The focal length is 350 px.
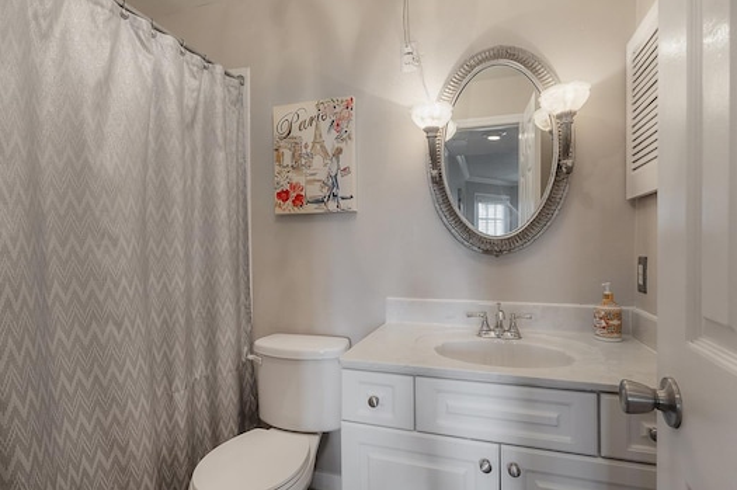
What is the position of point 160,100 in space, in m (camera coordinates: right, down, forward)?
(-0.77, -0.53, 1.34)

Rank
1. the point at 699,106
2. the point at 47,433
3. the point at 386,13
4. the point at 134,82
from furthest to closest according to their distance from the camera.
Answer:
the point at 386,13 → the point at 134,82 → the point at 47,433 → the point at 699,106

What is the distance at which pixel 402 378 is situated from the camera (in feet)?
3.34

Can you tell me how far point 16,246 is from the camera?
2.97 feet

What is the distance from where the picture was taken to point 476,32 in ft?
4.71

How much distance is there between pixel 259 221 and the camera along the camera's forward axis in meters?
1.74

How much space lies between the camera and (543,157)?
1337 millimetres

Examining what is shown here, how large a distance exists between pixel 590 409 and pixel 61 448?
1457mm

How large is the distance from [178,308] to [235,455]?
23.1 inches

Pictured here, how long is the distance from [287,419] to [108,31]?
152 centimetres

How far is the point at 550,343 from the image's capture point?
121 centimetres

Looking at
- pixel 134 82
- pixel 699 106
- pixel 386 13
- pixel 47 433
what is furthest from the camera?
pixel 386 13

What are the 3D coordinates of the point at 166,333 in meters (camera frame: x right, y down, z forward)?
(-0.76, 0.34, 1.32)

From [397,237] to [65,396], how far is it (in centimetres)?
122

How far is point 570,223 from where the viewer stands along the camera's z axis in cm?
132

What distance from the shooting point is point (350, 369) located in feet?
3.52

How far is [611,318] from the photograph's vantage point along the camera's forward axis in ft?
3.92

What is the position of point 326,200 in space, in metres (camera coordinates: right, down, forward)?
(-0.19, -0.20, 1.60)

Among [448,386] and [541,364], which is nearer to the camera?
[448,386]

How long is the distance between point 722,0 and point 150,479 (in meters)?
1.80

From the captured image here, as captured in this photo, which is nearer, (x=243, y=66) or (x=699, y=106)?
(x=699, y=106)

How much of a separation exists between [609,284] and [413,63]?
3.76ft

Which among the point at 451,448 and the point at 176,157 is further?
the point at 176,157
